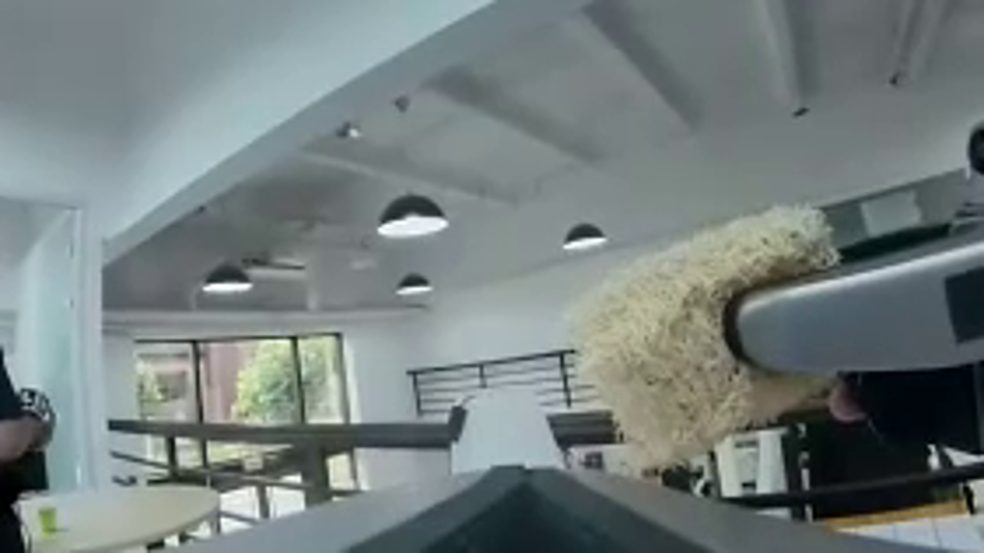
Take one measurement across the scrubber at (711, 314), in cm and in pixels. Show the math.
True size ~ 6.8 cm
Opposite edges: (679, 242), (761, 425)
Size in the image = sqrt((761 - 679)**2 + (425 - 242)**2) = 201 px
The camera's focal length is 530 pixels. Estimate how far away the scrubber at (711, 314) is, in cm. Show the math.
Depth = focal length * true size / size in the image = 530 * 6.8 / 201 = 17.9 cm
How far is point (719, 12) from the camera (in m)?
4.725
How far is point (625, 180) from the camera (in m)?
7.415
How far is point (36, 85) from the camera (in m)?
2.646
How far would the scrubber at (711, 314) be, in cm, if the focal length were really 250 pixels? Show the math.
Depth = focal length * true size / size in the image = 250 * 6.8 / 201 = 8.5 cm
